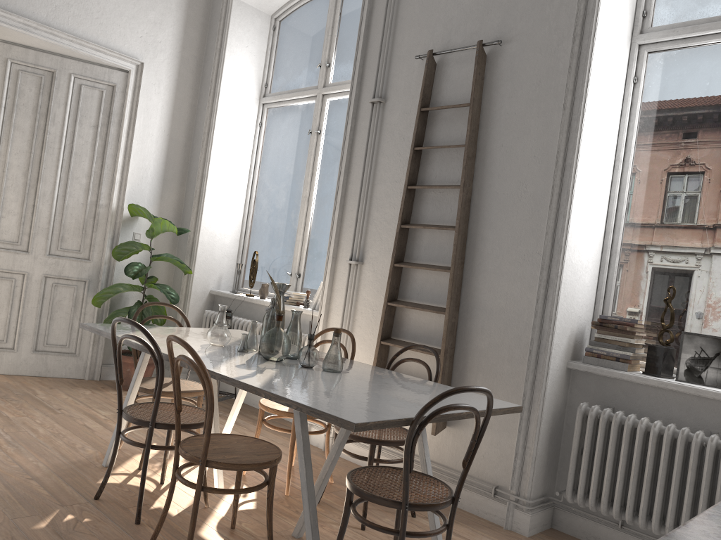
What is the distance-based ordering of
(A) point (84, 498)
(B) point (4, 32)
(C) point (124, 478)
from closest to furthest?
1. (A) point (84, 498)
2. (C) point (124, 478)
3. (B) point (4, 32)

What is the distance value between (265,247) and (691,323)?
3818 millimetres

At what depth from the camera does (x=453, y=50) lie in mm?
3961

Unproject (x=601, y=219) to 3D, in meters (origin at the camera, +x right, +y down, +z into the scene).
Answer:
(1.41, -0.33, 3.66)

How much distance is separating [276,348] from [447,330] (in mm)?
1143

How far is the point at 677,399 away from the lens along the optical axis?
317 cm

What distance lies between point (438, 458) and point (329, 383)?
142 centimetres

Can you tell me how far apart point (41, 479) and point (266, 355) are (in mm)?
1345

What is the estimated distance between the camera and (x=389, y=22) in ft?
14.6

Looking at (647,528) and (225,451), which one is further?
(647,528)

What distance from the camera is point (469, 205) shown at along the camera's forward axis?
3.81m

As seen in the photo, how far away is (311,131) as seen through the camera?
18.6 feet

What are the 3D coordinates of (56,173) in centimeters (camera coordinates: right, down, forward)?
(-265, -89, 546)

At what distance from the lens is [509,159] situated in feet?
12.0

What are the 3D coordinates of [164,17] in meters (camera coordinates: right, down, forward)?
(-1.83, -2.40, 5.82)

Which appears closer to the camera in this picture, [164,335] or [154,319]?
[164,335]

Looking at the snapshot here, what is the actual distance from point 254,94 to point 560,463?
447 cm

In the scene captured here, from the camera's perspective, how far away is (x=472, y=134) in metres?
3.79

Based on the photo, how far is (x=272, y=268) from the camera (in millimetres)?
5910

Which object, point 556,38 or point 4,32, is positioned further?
point 4,32

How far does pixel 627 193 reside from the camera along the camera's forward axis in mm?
3673

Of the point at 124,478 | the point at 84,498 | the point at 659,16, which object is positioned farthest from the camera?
the point at 659,16

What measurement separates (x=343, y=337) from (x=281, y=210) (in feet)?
6.18
